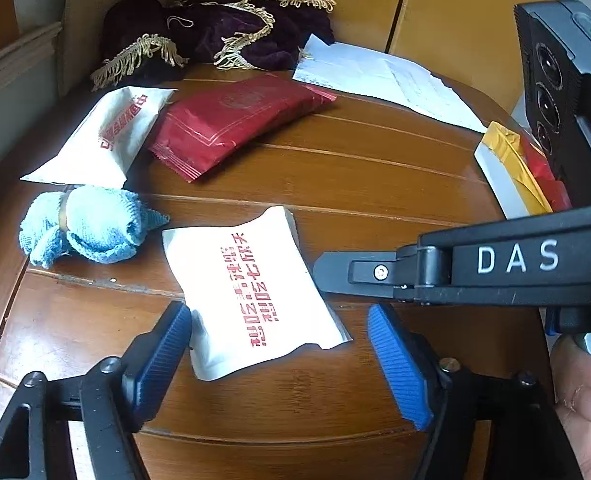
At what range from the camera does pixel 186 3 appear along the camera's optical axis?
324 millimetres

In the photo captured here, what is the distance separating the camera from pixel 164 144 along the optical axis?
0.589ft

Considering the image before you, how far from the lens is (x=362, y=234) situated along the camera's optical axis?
174mm

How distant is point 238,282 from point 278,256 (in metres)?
0.024

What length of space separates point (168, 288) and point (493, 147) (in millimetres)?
295

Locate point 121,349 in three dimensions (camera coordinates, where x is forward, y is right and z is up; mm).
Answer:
(106, -74, -48)

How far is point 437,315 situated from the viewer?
146 mm

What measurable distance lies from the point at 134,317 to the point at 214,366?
0.043 m

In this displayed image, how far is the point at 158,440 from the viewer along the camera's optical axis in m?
0.086

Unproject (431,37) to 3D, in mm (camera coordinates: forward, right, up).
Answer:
(474, 299, 428)

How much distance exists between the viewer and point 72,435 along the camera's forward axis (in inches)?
2.94

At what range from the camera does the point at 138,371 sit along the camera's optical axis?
0.068 m

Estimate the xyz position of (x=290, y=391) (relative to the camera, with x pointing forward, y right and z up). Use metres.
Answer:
(0.111, -0.002, -0.063)

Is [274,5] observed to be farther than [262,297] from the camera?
Yes

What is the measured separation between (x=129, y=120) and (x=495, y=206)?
0.311 m

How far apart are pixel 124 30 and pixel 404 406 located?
1.220ft

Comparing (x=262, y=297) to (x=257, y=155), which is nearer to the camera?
(x=262, y=297)

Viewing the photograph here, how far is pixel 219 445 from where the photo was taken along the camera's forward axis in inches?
3.59

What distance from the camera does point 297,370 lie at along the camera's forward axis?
117 millimetres

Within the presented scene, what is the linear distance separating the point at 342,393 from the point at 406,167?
0.188 meters

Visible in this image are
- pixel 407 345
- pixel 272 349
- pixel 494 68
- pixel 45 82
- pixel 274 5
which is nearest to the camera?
pixel 407 345

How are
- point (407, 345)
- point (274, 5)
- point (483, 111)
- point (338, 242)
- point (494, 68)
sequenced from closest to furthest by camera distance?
point (407, 345), point (338, 242), point (274, 5), point (483, 111), point (494, 68)

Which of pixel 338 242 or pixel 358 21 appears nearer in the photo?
pixel 338 242
